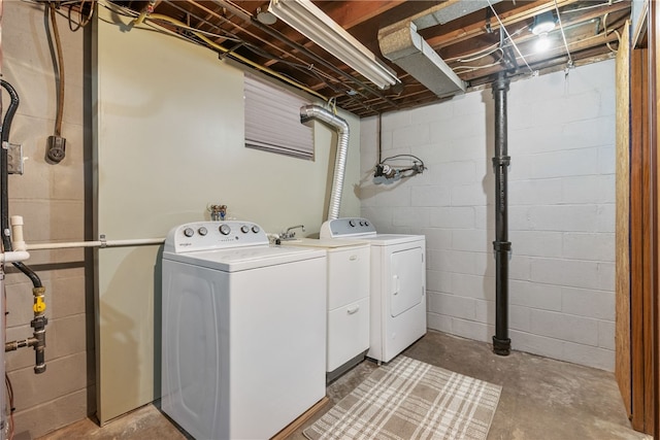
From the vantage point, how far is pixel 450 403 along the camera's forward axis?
190 cm

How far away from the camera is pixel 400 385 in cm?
209

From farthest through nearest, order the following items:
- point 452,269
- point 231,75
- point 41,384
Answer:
point 452,269 > point 231,75 > point 41,384

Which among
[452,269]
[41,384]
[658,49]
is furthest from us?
[452,269]

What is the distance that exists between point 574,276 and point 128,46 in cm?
351

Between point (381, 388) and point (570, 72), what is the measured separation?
2.82 meters

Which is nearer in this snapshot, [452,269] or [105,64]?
[105,64]

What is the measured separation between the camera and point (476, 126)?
9.19 ft

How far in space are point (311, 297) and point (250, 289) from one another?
0.45 metres

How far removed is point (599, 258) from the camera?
229 centimetres

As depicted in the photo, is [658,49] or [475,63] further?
[475,63]

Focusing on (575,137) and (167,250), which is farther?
(575,137)

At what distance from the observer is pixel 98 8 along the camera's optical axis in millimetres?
1663

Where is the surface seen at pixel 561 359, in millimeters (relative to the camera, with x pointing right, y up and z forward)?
(1872, -1126, 2422)

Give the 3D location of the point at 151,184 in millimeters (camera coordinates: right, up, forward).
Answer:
(-1115, 219, 1867)

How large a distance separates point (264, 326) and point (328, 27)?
1.72m

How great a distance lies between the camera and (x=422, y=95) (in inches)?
118

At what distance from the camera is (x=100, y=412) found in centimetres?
167

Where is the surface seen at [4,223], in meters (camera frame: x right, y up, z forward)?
(-1.47, -0.01, 1.35)

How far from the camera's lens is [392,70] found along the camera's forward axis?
2479 mm

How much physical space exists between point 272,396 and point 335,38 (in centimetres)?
209

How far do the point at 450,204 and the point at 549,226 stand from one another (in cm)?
81

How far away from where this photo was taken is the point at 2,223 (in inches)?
53.1
